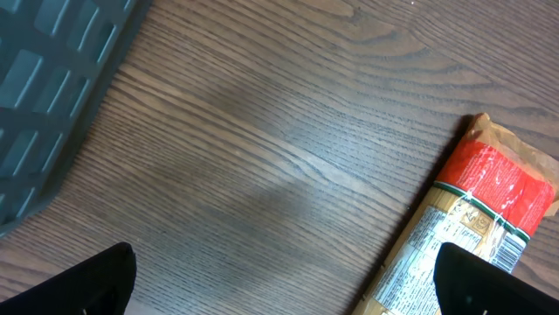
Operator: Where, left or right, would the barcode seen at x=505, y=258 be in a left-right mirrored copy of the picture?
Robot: Left
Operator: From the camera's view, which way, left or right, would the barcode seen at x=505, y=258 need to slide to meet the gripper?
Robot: Left
